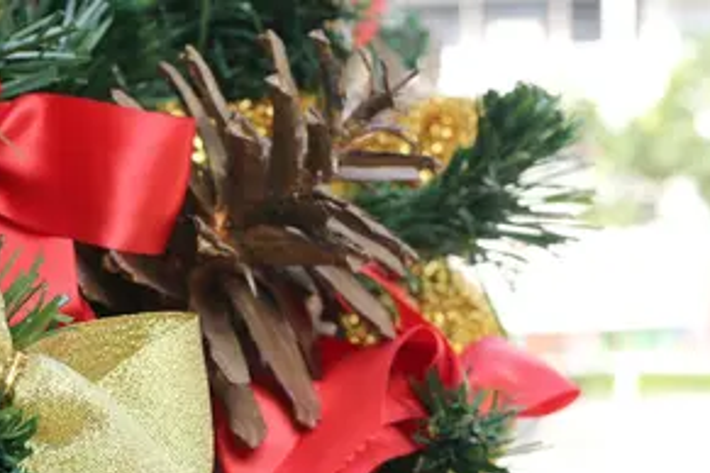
Prompt: Which is nearer to the camera, would you say: point x=179, y=349 or point x=459, y=305?
Response: Point x=179, y=349.

Prompt: How much distance lies between the red ribbon bow @ x=364, y=437 and the pine cone @ x=276, y=227, point to point?
Response: Approximately 5.2 cm.

Prompt: How far is point x=459, y=305 to point x=220, y=164?
Response: Approximately 11.0 cm.

Prompt: If I'm looking through this camera, how far away is the pine cone?
Response: Approximately 46.6 cm.

Prompt: Based on this photo, what's the distance between point x=179, y=418 and point x=179, y=349?
Response: Approximately 1.3 cm.

Prompt: If I'm looking through this camera, how far away is the red ribbon bow @ x=364, y=437?
Response: Approximately 48.8 cm.

Prompt: Can you tell if point x=179, y=418 is more than 100 cm away from the camera? Reply YES or NO.
Response: NO.

Prompt: how far away is point x=220, y=164 from the camera in this shot
Response: Approximately 46.7 cm.

